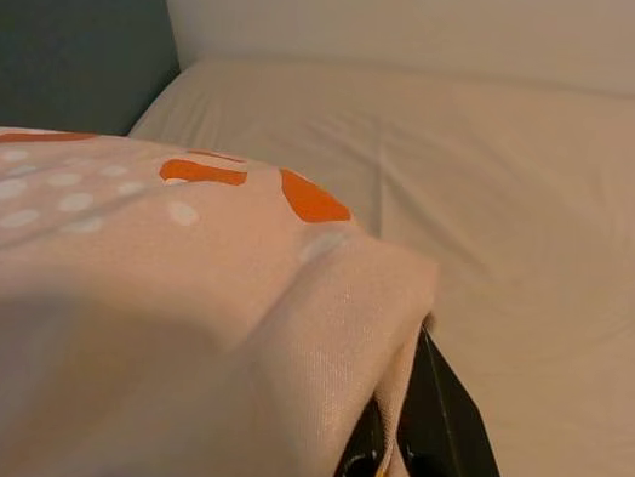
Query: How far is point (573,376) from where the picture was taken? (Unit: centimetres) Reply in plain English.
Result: In camera coordinates, point (573,376) has a depth of 42.3 cm.
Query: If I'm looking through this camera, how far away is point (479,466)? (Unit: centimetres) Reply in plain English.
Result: The depth of point (479,466) is 6.5 cm.
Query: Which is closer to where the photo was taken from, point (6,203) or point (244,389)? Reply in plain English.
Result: Of point (6,203) and point (244,389), the one in front from the camera's view is point (244,389).
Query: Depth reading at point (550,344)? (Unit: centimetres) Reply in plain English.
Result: From the look of it, point (550,344) is 44.7 cm from the camera.
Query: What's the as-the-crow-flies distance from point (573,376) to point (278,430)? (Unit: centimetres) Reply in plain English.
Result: Measured in 3D, the distance from point (573,376) to point (278,430) is 43.6 cm.
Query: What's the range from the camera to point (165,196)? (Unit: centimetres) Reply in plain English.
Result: The distance between the lens and point (165,196) is 10.7 cm.
